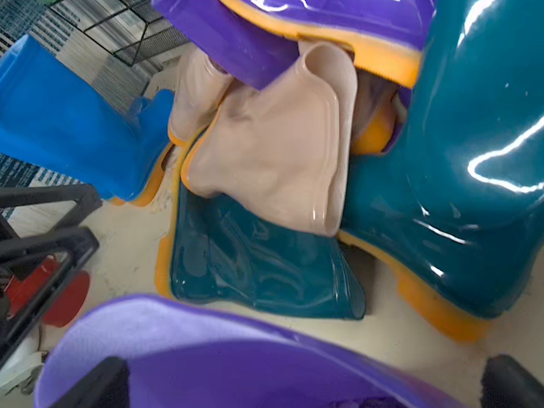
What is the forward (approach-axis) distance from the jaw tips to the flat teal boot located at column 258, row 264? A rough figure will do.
28 centimetres.

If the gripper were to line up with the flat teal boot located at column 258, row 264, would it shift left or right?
Left.

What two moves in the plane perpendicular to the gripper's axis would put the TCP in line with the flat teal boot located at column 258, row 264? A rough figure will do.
6 centimetres left; 20 centimetres down.

